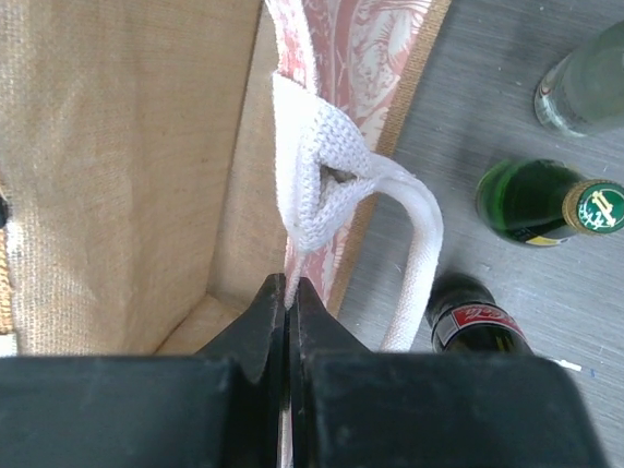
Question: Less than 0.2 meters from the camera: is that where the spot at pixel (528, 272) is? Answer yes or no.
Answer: no

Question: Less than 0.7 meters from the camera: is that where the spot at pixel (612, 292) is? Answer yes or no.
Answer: yes

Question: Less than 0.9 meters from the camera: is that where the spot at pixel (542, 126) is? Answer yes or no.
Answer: yes

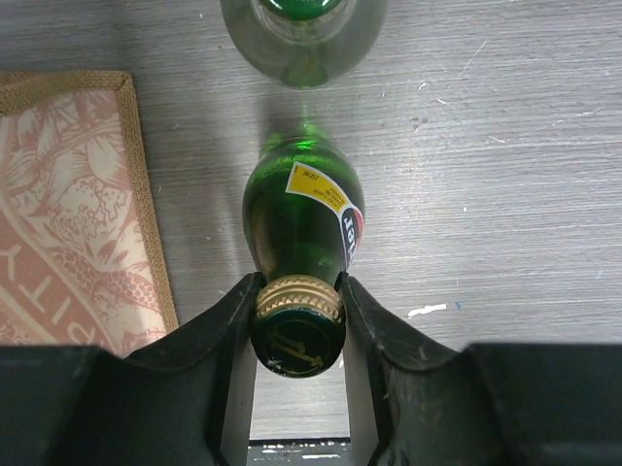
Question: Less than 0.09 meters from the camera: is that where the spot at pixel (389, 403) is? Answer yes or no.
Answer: yes

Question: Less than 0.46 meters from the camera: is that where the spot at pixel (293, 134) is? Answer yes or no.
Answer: yes

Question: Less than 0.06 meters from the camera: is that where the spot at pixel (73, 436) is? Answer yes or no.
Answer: yes

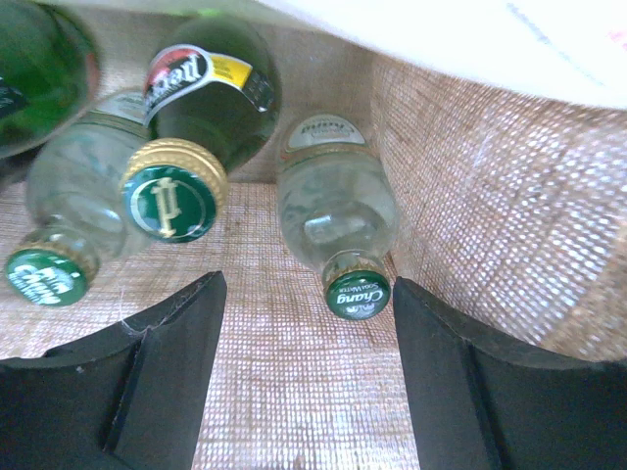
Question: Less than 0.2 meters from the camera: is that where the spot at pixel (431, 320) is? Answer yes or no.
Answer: yes

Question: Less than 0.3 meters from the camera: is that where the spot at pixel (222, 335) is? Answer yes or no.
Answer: yes

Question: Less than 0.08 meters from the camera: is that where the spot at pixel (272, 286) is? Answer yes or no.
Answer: no

